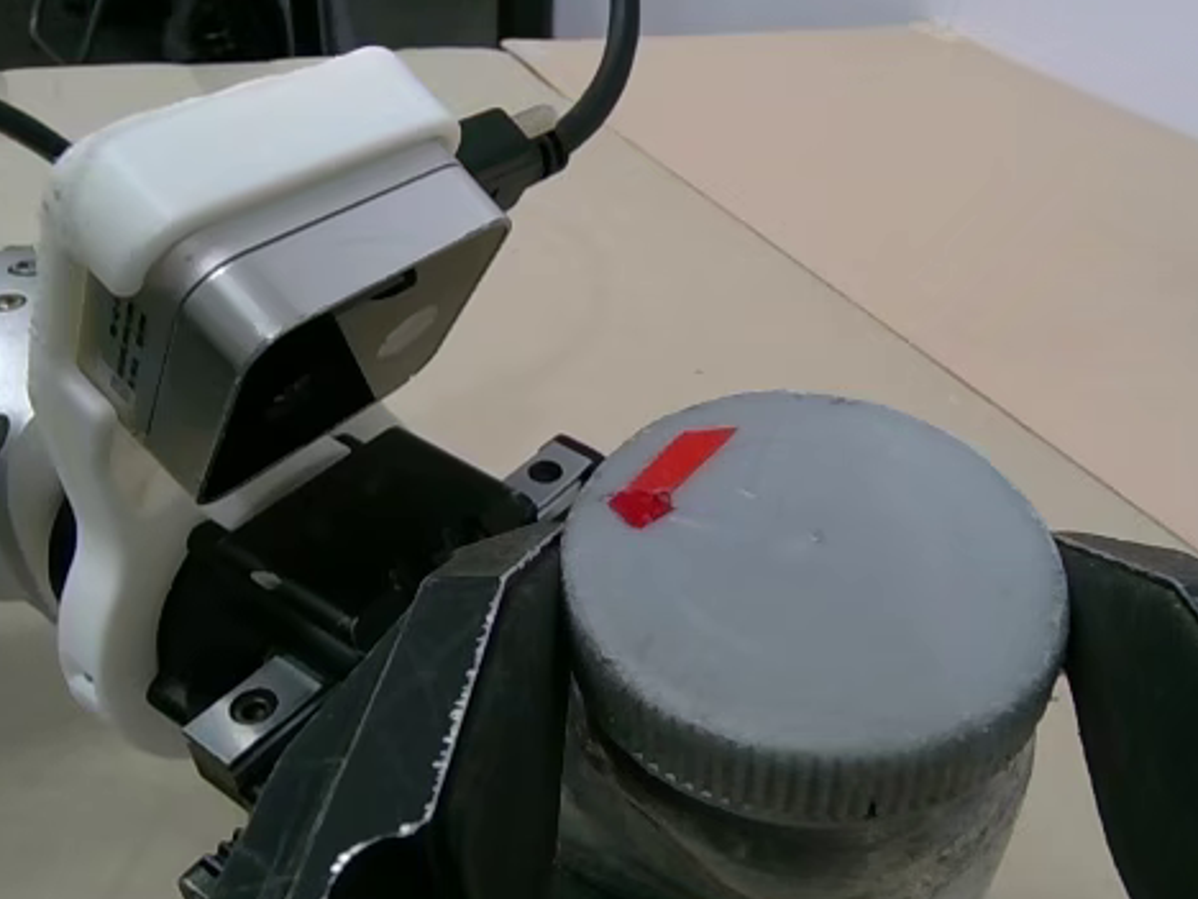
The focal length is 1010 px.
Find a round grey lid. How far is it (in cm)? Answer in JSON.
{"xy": [822, 608], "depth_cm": 9.0}
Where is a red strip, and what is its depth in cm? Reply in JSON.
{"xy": [638, 503], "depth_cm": 9.9}
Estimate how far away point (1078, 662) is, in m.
0.095
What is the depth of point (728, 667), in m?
0.085
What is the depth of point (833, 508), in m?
0.100
